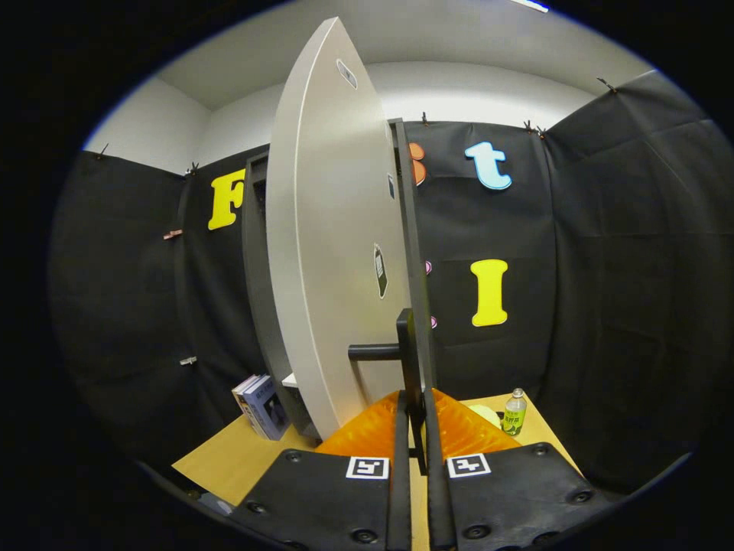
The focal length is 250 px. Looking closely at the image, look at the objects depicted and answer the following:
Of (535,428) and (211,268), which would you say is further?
(211,268)

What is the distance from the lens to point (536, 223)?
0.85m

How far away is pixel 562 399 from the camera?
2.396 feet

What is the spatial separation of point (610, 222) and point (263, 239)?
1.07 m

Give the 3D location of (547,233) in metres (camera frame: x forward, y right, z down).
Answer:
(0.842, 0.747, -0.219)

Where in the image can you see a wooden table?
[238, 458]

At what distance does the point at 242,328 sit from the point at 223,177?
834mm

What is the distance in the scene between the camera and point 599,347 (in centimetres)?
58.1

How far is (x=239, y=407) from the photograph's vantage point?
1.00m

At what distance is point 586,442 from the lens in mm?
486

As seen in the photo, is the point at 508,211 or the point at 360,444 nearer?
the point at 360,444

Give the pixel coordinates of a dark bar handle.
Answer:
(375, 353)

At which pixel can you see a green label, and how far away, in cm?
[514, 418], 48.6 cm

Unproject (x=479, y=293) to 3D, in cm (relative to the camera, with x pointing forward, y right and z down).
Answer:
(90.4, 43.7, 7.9)

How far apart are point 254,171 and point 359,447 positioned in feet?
2.07

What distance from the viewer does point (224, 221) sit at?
1006 millimetres

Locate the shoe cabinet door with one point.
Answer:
(329,252)

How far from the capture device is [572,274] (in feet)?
2.48

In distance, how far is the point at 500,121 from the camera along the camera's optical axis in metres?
0.85

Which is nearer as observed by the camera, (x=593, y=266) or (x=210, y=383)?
(x=593, y=266)

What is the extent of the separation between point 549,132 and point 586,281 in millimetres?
805
